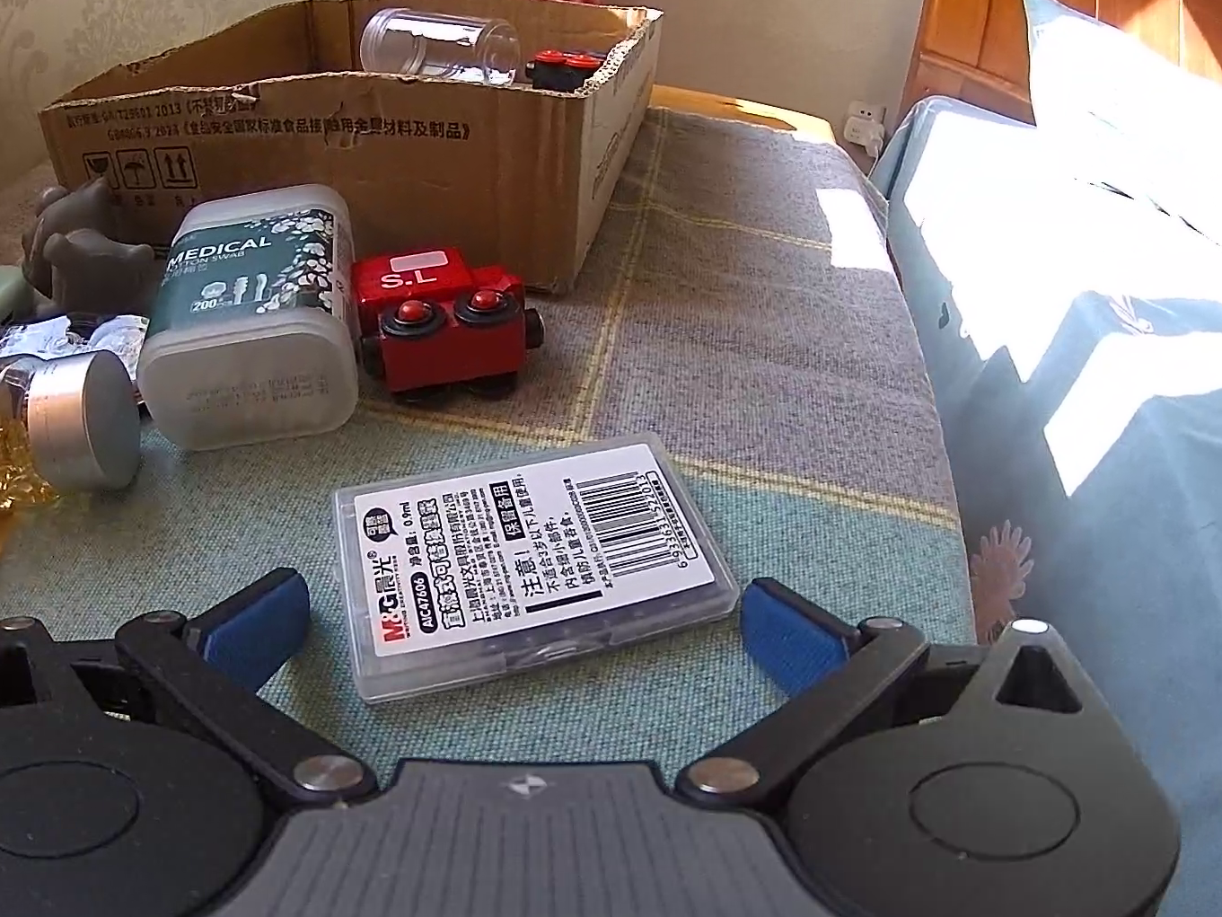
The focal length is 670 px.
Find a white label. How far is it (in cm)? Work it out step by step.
Location: (477, 556)
Opposite edges: (363, 577), (684, 515)
Apparent size = √((684 - 363)² + (577 - 515)²) = 327 px
Physical size ≈ 7.8 cm
Depth = focal length × physical size / apparent size = 670 × 7.8 / 327 = 16.0 cm
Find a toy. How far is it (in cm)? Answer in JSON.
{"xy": [437, 321], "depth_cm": 18.4}
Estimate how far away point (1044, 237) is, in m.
0.60
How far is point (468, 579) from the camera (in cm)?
14.6
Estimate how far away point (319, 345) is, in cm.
16.8
